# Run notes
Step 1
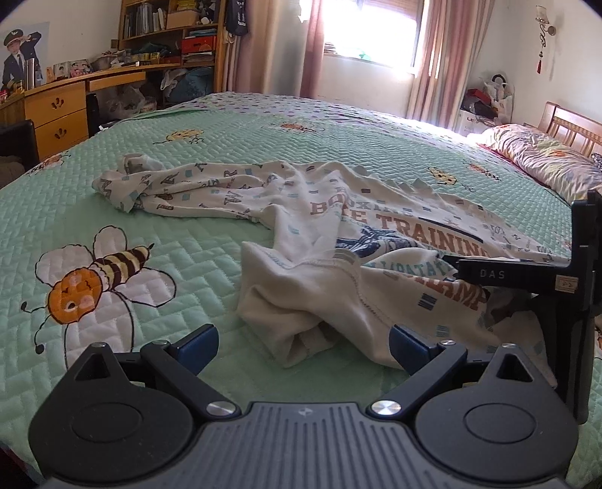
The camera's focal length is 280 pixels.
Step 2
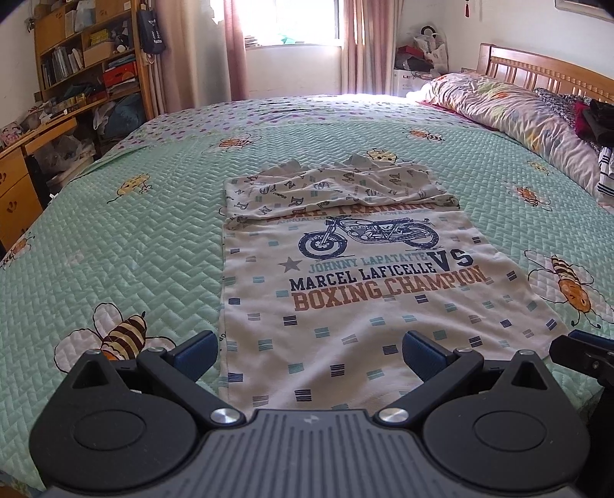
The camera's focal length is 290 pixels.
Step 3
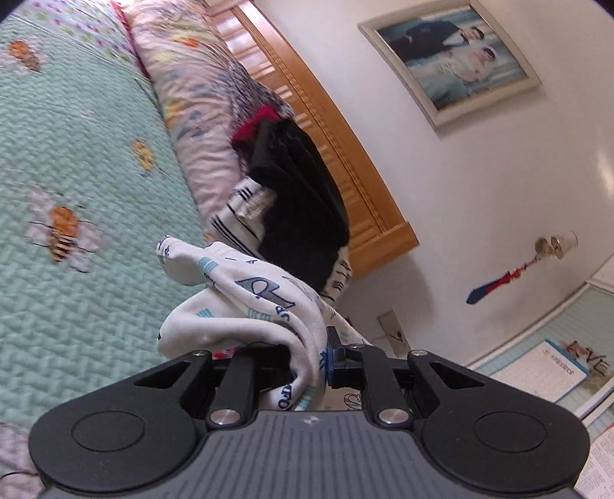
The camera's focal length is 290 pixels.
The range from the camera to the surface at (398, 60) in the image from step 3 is one hundred sixteen centimetres.
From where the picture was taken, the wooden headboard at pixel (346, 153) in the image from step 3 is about one hundred sixteen centimetres away.
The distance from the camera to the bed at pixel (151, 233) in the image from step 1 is twenty-five centimetres.
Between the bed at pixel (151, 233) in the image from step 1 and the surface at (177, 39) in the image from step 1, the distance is two hundred thirty-one centimetres.
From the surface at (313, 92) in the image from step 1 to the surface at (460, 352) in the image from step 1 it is two hundred forty-three centimetres.
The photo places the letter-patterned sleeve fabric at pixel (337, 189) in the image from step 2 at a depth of forty-five centimetres.
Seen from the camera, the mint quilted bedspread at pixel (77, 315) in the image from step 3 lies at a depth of twenty-five centimetres.
